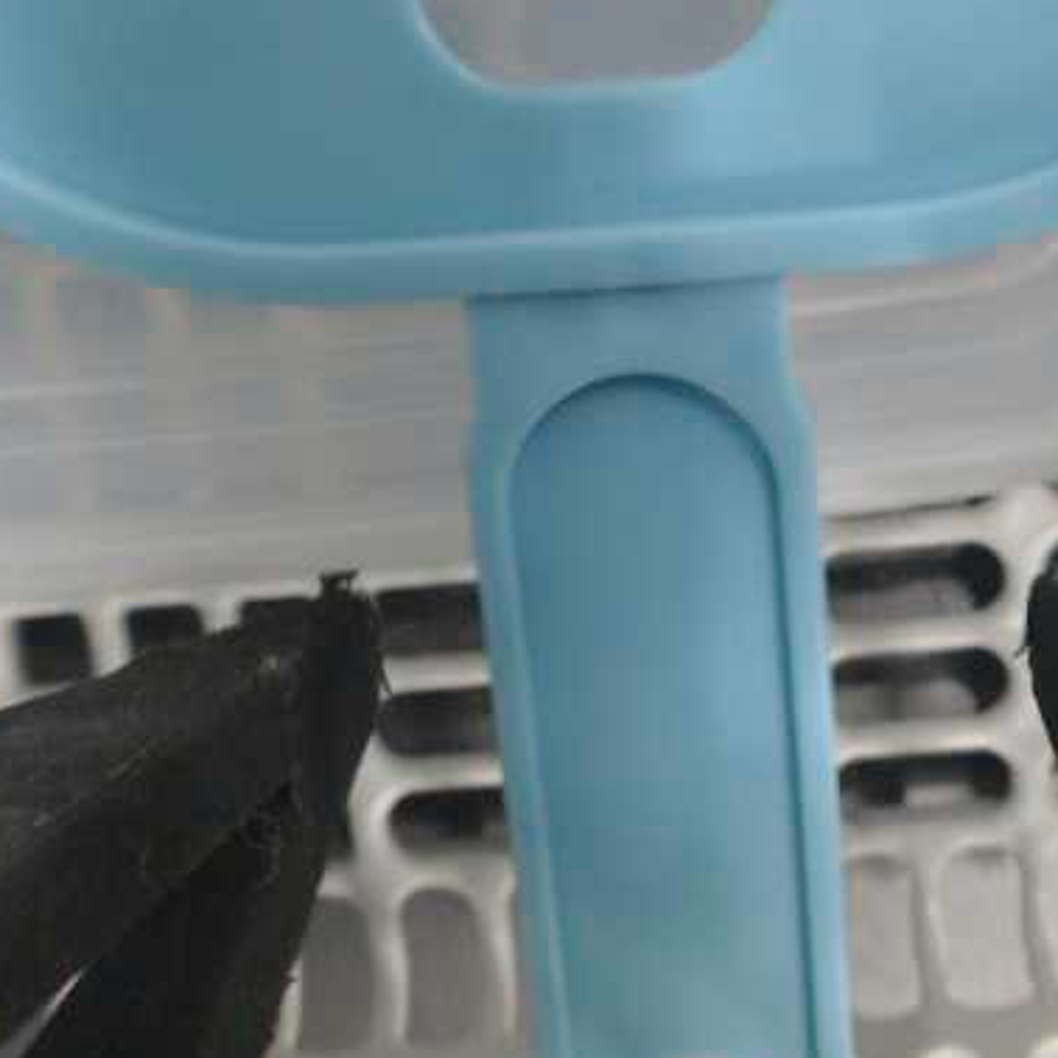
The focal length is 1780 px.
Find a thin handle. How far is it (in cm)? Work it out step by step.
Location: (645, 452)
Edges: (503, 737), (830, 715)
Size in pixels = √((830 - 503)² + (737 - 715)²) = 328 px
Real size ≈ 2.5 cm
Distance from the camera = focal length · real size / size in pixels = 1780 · 2.5 / 328 = 13.6 cm
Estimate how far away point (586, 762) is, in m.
0.136
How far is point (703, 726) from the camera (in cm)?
13.6
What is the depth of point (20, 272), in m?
0.135
